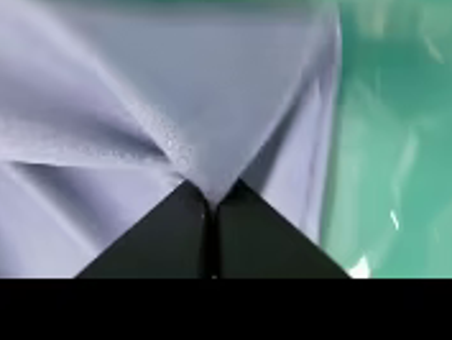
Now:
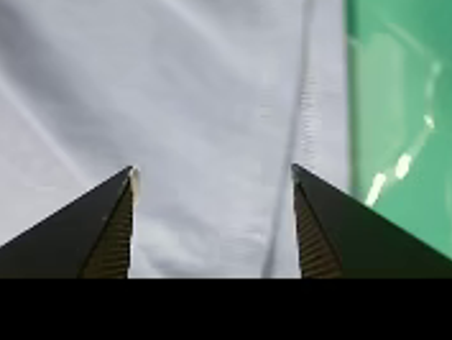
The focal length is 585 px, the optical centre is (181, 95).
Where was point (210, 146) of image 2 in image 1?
out of view
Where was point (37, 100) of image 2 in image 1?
out of view
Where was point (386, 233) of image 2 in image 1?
on the gripper
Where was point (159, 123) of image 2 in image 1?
out of view
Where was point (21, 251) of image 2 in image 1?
on the gripper
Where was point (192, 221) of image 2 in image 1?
out of view
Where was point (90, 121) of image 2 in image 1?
out of view
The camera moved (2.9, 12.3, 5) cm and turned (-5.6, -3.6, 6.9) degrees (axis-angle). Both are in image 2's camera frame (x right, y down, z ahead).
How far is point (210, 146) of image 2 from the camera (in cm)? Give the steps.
Same point in image 1: out of view, so can't triangulate
Depth ≈ 29.2 cm
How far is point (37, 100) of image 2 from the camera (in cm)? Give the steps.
Same point in image 1: out of view, so can't triangulate
Depth ≈ 31.9 cm
